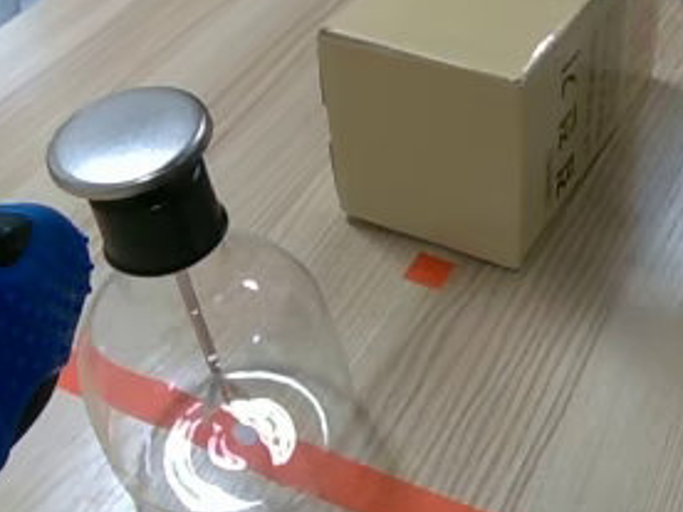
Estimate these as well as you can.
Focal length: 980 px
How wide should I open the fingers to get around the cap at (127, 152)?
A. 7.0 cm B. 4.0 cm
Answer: B. 4.0 cm
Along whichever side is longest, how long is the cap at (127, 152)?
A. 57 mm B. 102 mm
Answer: A. 57 mm
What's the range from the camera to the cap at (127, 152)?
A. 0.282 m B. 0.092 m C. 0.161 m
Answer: A. 0.282 m
